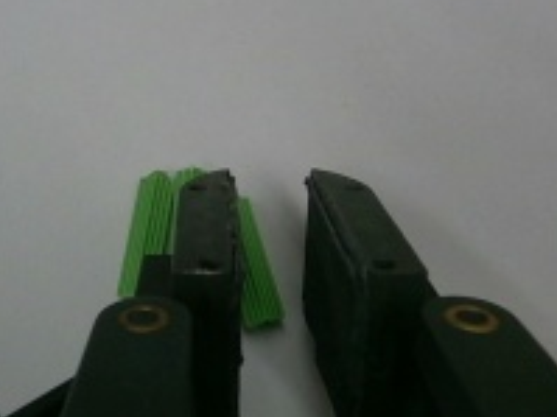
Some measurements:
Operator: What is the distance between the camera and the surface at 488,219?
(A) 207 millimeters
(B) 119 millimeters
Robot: (B)
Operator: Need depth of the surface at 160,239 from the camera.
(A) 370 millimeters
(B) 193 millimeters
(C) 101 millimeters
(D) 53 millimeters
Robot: (C)
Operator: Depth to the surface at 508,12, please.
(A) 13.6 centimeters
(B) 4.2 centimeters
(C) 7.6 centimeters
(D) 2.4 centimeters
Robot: (A)
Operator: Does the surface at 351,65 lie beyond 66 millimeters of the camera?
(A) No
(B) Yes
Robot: (B)
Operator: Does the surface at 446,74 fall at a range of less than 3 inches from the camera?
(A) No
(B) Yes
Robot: (A)
